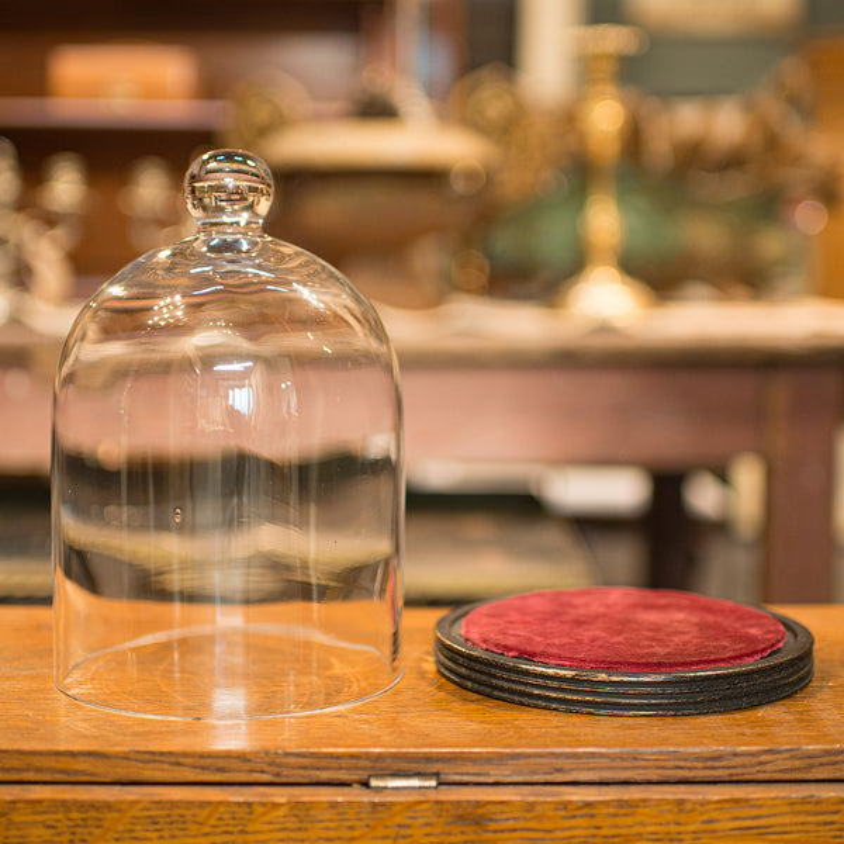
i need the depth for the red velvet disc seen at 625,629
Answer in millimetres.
742 millimetres

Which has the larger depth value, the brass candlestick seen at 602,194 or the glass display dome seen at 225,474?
the brass candlestick

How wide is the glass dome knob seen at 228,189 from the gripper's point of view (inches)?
1.4 inches

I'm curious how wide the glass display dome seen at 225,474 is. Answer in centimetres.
15.1 centimetres

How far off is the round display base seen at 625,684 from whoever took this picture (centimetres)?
68.2 centimetres

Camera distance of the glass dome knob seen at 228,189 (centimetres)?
73.0 centimetres

